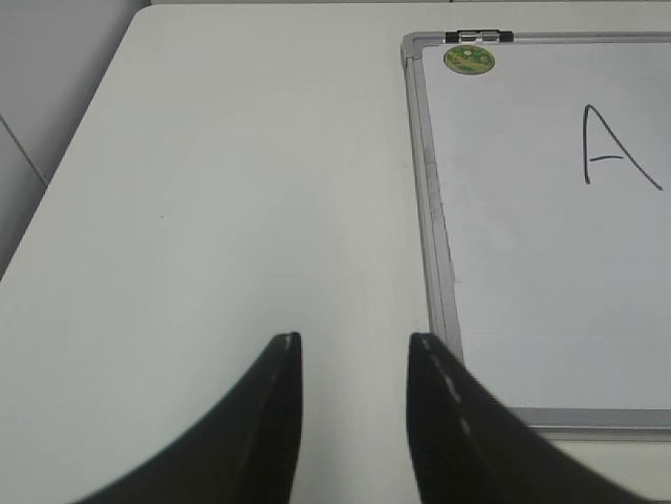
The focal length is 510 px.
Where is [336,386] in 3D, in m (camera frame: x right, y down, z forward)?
(0.000, 0.106, 0.360)

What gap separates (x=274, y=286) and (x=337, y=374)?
0.09 metres

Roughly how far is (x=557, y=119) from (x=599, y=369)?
272mm

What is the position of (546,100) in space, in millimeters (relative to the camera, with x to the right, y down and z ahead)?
(223, -142, 548)

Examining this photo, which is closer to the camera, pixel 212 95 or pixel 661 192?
pixel 661 192

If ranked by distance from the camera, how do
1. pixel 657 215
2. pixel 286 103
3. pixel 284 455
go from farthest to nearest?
pixel 286 103 > pixel 657 215 > pixel 284 455

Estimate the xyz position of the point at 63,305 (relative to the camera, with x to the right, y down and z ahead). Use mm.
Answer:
(-213, 55, 406)

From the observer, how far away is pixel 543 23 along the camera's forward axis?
2.114ft

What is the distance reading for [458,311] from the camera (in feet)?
1.29

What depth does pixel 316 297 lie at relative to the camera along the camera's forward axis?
0.41 metres

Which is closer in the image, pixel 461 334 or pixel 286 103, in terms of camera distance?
pixel 461 334

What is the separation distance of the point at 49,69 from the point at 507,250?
0.48m

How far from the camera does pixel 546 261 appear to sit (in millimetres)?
419

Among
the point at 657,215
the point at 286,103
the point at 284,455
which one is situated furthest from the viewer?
the point at 286,103

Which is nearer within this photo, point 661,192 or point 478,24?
point 661,192

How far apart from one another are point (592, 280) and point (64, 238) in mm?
438

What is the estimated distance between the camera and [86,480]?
32.5 cm

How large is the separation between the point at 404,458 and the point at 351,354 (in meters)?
0.08

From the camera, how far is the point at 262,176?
491mm

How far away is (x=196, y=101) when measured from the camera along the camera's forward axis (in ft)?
1.86

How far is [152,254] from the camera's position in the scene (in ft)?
1.43

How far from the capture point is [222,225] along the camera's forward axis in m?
0.46

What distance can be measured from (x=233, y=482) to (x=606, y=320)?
1.268 feet
